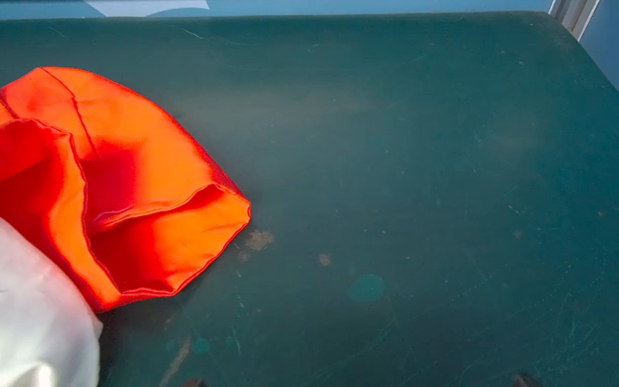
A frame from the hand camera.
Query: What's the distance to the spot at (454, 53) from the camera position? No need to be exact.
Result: Around 32 cm.
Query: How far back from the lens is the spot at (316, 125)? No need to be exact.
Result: Roughly 27 cm.
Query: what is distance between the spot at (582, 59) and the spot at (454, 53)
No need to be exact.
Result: Approximately 13 cm.
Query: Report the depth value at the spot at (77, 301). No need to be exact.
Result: It's about 16 cm away.
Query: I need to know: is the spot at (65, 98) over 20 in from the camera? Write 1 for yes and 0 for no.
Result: 0
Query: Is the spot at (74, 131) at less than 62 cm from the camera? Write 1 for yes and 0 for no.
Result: 1
